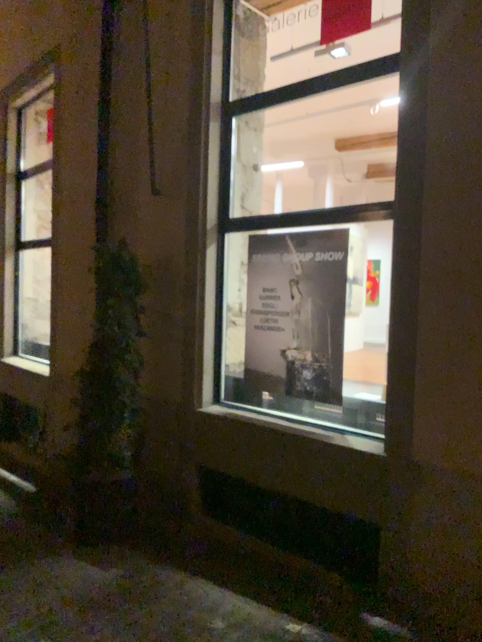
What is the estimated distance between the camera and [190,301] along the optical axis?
4.04 meters

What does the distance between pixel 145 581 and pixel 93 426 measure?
116 centimetres

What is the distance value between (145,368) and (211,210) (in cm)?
134

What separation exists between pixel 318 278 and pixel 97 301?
1695mm

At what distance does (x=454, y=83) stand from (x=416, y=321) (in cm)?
120

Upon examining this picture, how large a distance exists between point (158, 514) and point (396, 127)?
3.13 metres

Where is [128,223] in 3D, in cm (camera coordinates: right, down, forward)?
(-94, -76, 452)

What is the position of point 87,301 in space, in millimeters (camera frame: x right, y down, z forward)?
(-1362, -117, 4836)

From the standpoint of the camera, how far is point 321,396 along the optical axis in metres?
3.52

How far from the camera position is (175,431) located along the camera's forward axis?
4.14 meters

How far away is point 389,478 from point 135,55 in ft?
12.6

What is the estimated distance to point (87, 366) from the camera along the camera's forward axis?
401 centimetres

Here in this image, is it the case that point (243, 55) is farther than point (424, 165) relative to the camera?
Yes

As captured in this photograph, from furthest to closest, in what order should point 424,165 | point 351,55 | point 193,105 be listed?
point 193,105 → point 351,55 → point 424,165

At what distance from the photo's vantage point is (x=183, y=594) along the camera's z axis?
3100mm

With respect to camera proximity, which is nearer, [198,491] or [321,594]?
[321,594]

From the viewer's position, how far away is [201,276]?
398 centimetres

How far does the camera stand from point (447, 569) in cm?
271

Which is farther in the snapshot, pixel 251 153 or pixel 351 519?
pixel 251 153

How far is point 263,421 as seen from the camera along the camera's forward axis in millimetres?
3568

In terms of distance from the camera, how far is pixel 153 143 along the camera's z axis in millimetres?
4289

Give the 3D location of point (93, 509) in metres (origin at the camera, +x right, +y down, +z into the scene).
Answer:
(-1.05, 1.40, 3.86)

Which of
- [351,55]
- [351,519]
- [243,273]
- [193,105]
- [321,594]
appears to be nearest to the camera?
[321,594]
